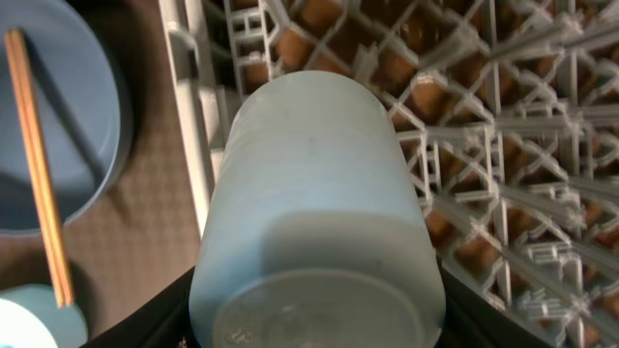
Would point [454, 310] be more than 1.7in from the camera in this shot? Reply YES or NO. YES
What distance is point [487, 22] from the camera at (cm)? That's 23.1cm.
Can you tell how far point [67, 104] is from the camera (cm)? It's about 28.5cm away.
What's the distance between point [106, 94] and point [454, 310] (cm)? It's about 31.6cm.
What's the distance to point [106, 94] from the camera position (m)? 0.280m or so.
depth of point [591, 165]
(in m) Close to 0.239m.
